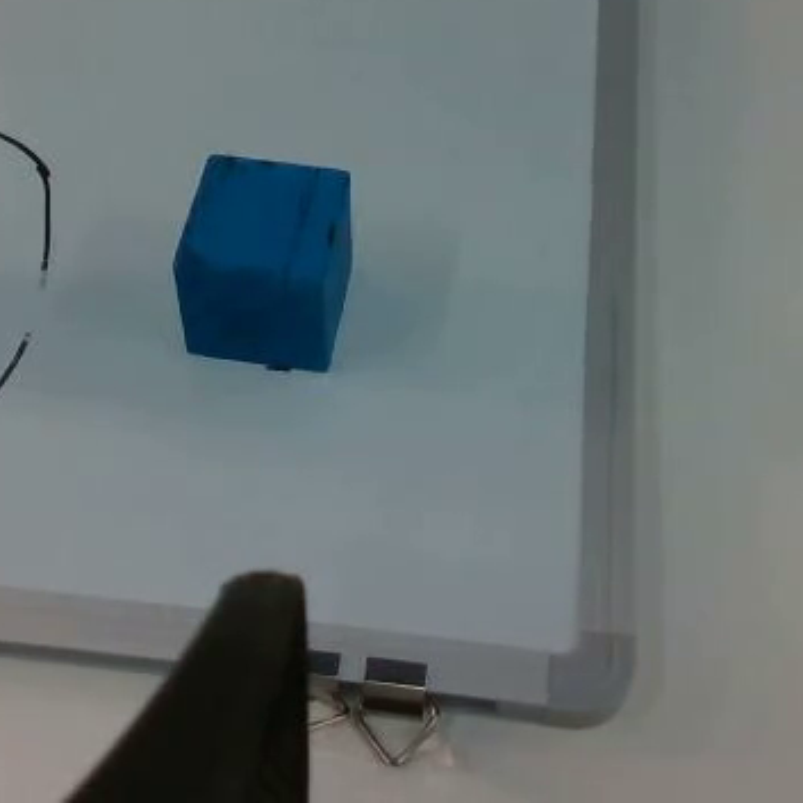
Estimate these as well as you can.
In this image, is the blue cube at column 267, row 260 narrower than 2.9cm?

No

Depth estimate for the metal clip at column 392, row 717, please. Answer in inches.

Roughly 15.5in

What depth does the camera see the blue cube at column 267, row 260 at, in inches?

Roughly 17.0in

